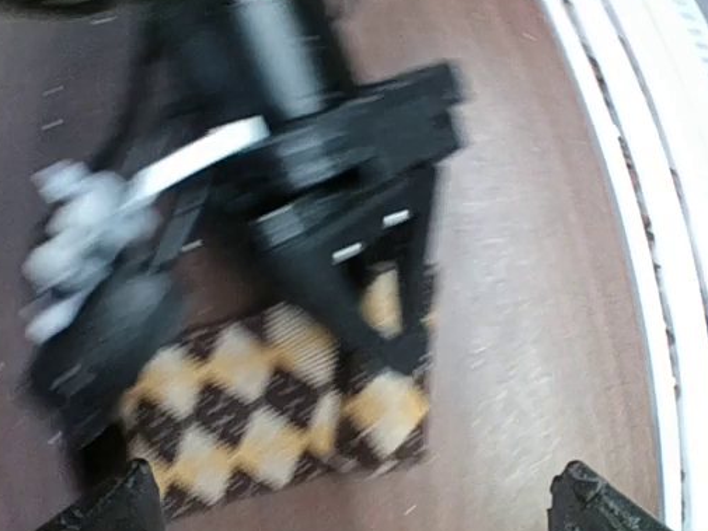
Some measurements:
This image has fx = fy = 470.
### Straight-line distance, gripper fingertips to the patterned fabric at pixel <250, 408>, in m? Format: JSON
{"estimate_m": 0.106}

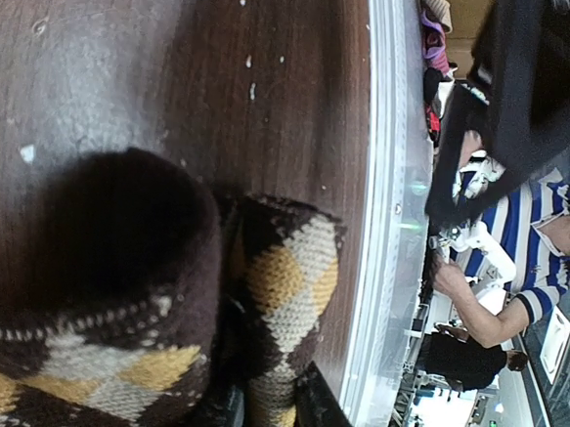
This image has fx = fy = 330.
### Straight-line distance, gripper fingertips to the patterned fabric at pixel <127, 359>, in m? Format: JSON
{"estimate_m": 0.061}

